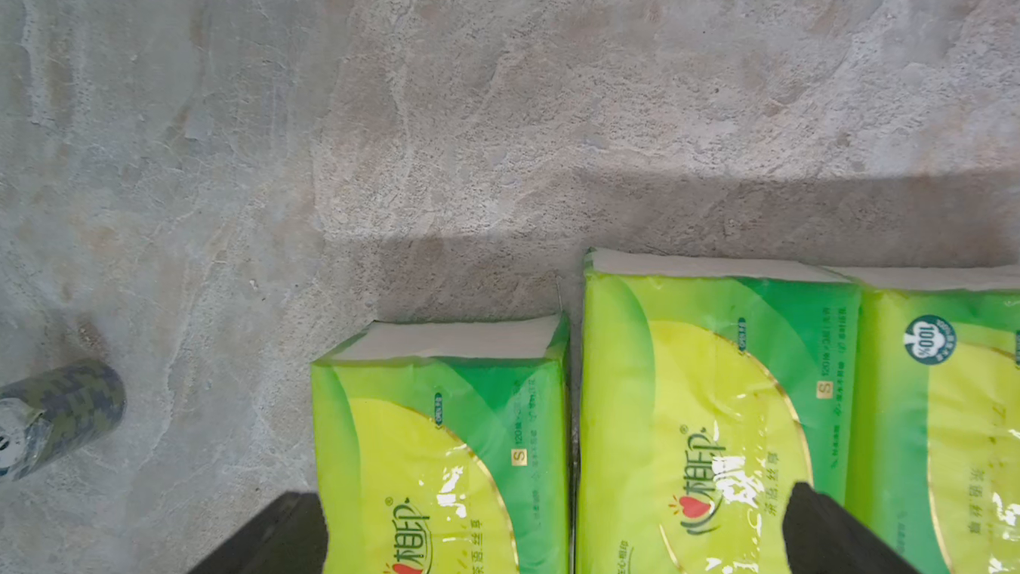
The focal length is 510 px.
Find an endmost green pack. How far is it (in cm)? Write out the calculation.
Position in the image: (714, 344)
Endpoints: (580, 445), (848, 459)
Span in pixels = √((848 - 580)² + (459 - 445)²) = 268 px
True span ≈ 9.3 cm
Distance = focal length × true span / span in pixels = 510 × 9.3 / 268 = 17.7 cm
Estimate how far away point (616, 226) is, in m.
0.238
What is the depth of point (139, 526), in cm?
26.5
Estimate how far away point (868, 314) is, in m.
0.177
